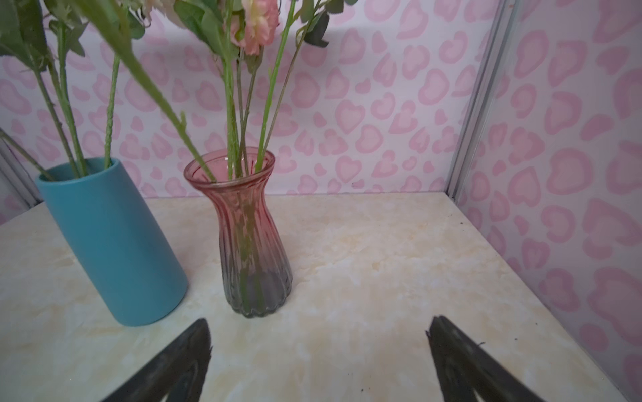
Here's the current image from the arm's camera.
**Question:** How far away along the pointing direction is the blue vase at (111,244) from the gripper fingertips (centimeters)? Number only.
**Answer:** 15.3

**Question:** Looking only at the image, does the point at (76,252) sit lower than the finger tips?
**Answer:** no

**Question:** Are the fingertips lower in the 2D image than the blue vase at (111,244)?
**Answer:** yes

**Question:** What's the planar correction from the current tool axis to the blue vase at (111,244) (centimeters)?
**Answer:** left by 23.8 and down by 7.1

